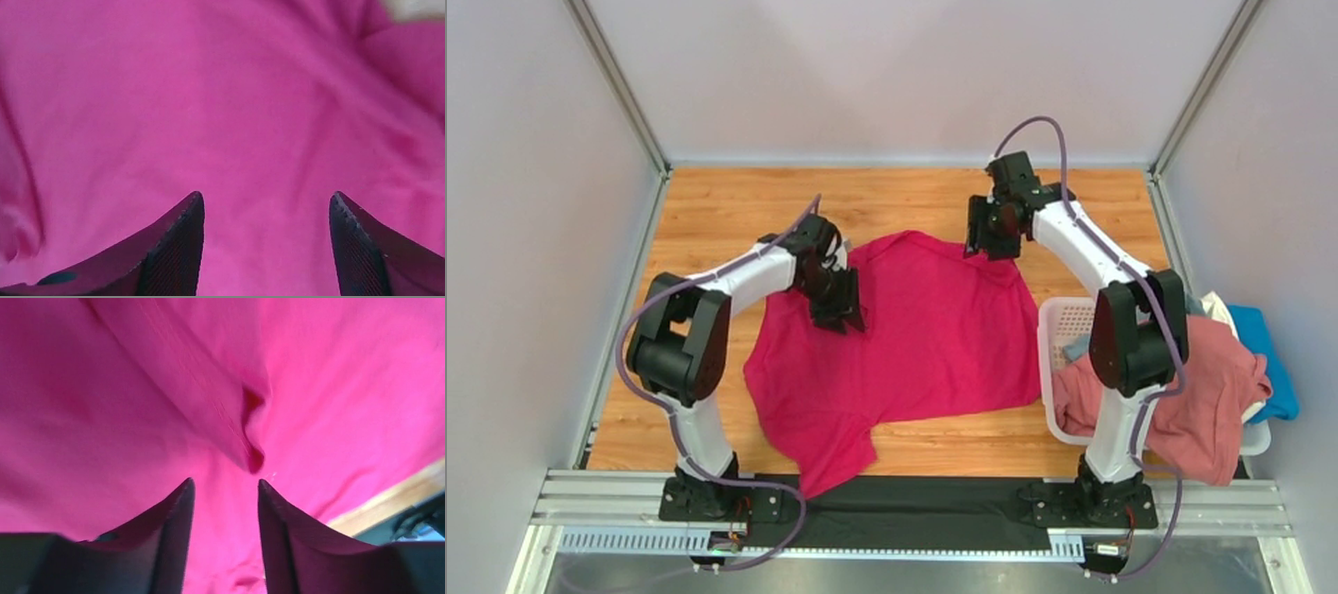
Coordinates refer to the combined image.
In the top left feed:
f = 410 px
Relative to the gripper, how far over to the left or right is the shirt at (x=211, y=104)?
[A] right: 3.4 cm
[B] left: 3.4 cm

[B] left: 3.4 cm

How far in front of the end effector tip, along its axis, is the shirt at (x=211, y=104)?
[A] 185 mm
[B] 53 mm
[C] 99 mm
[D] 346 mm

[C] 99 mm

